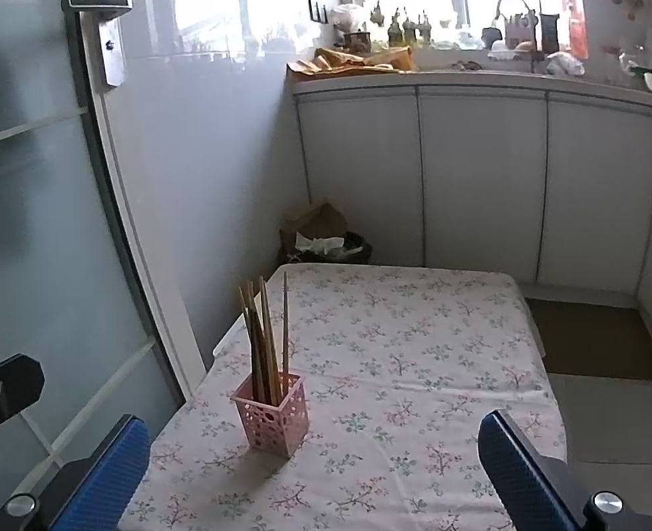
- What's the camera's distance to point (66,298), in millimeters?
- ~448mm.
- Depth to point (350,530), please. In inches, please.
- ~16.2in.
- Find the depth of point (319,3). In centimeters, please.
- ~144.1cm.
